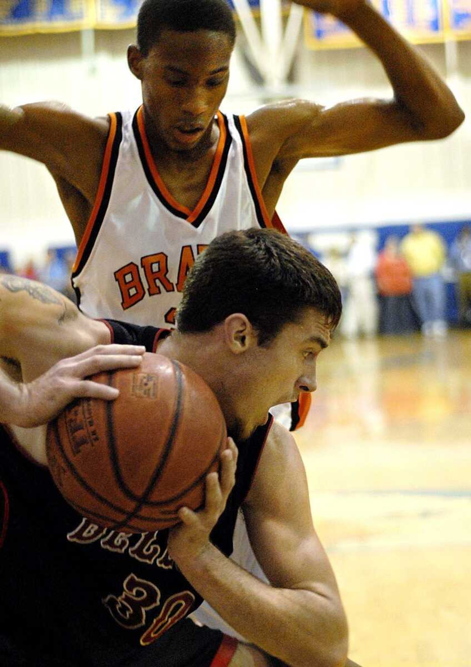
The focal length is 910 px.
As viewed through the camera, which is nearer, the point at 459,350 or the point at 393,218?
the point at 459,350

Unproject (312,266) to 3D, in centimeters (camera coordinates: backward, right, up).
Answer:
(-220, 19, 16)

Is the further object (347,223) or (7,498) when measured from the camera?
(347,223)

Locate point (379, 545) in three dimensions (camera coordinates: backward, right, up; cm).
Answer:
(-459, 73, -107)

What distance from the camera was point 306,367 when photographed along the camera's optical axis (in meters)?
2.25

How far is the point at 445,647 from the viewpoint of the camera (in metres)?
3.36

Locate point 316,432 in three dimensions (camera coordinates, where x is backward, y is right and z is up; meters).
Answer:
(-7.53, 0.67, -0.82)

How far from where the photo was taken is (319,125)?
3.29 m

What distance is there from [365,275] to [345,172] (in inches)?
106

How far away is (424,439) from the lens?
272 inches

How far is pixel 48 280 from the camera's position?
1648 cm

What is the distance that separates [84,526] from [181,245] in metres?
1.28

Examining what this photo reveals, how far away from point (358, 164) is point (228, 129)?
49.7ft

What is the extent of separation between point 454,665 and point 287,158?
1.92m

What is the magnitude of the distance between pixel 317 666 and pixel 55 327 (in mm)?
1064

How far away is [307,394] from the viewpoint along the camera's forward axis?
11.0 feet

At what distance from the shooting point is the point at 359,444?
22.5ft

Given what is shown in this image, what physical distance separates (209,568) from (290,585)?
28 centimetres

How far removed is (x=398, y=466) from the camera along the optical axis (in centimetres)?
615

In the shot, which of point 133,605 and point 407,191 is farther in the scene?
point 407,191

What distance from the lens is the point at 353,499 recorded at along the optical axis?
5.43 m

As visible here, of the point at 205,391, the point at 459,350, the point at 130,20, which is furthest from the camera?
the point at 130,20

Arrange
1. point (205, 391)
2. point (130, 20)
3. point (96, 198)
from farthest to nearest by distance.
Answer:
1. point (130, 20)
2. point (96, 198)
3. point (205, 391)
